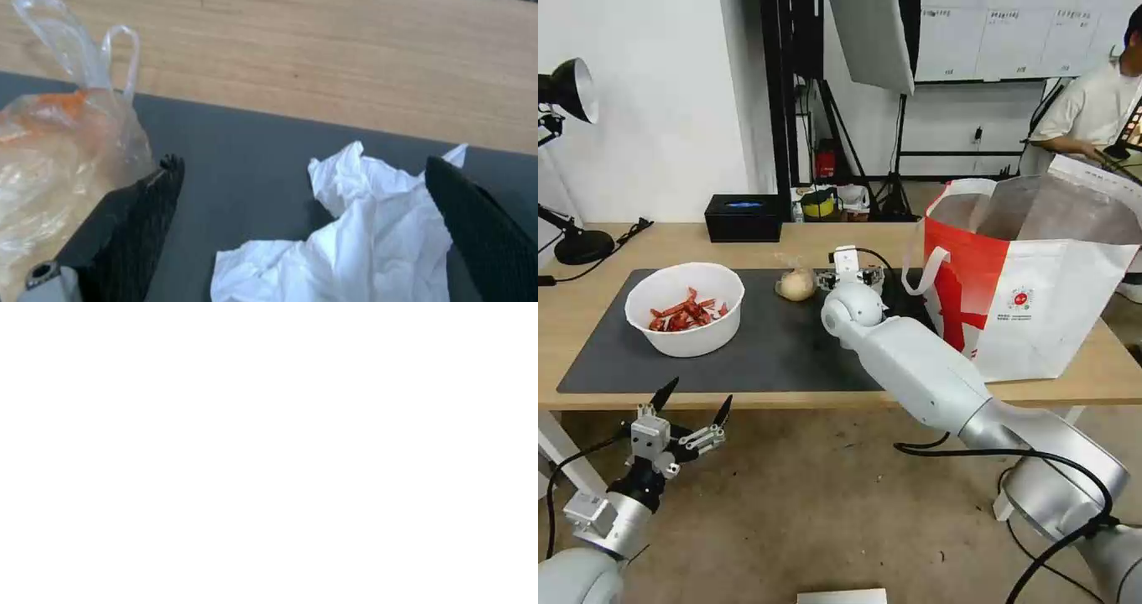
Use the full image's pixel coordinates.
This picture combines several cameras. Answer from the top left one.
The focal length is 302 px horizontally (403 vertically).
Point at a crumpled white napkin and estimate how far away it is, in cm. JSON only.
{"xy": [357, 274], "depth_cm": 13.0}
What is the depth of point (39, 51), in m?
0.21
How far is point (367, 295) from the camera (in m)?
0.13
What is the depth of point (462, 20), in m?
0.36
